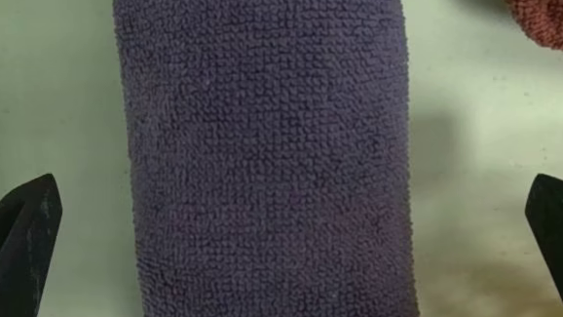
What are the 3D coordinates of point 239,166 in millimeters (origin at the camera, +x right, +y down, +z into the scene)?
(-7, 2, 108)

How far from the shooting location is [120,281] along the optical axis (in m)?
0.159

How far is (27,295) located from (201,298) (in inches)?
1.20

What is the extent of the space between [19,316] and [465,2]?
11.6cm

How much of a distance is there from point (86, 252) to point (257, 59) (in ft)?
0.266

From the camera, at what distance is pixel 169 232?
4.56 inches

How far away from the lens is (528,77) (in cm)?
15.2

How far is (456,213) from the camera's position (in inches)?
6.16

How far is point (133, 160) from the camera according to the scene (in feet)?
0.420

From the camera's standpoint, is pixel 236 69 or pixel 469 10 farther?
pixel 469 10

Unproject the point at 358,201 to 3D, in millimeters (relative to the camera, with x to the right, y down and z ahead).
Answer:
(14, 8, 112)

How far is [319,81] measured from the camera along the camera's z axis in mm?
106

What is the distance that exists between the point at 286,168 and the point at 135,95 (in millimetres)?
35

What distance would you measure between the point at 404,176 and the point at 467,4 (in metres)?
0.050

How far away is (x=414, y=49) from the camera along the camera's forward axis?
15.1cm

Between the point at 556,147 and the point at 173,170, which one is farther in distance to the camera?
the point at 556,147

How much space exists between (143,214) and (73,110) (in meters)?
0.045

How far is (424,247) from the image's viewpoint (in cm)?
15.8

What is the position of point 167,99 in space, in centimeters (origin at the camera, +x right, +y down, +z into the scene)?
(-2.1, -1.0, 11.2)

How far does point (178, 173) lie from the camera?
113 mm

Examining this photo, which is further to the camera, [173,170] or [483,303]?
[483,303]
